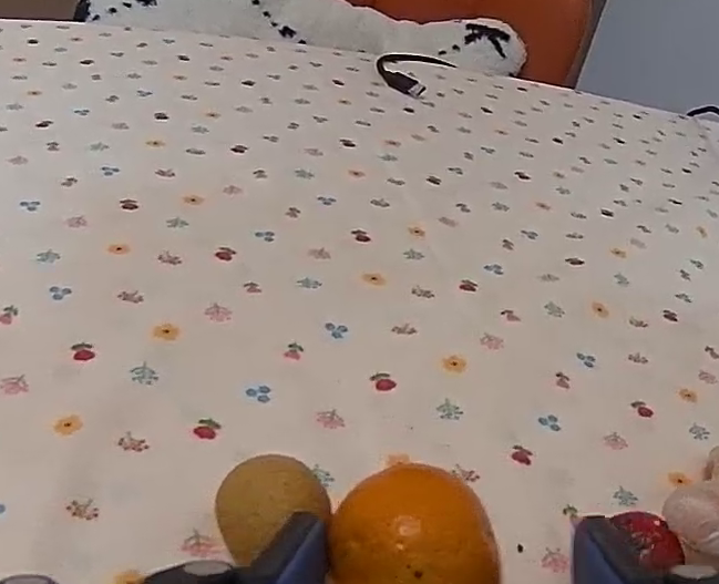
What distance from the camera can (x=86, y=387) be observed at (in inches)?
8.55

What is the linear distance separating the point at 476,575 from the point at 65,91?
318mm

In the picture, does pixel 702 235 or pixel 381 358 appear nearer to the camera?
pixel 381 358

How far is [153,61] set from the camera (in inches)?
16.99

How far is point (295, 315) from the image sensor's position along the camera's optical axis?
0.872 ft

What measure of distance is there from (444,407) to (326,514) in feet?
0.259

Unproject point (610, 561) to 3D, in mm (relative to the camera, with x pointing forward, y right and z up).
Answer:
(122, 39, -43)

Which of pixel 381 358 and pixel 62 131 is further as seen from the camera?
pixel 62 131

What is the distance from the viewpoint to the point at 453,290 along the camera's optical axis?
0.298 meters

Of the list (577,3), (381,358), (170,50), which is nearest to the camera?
(381,358)

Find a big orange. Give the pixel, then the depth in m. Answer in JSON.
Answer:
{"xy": [417, 559], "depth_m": 0.153}

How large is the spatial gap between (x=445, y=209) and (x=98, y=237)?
5.90 inches

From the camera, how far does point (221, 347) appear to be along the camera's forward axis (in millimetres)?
243

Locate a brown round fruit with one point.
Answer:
(270, 505)

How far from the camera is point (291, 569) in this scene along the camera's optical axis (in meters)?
0.123

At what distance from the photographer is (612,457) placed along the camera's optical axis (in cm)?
23.9

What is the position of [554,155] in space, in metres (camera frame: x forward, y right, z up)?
(0.442, 0.106, 0.076)

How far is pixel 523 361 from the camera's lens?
0.885ft

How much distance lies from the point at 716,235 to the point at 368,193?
0.626 ft
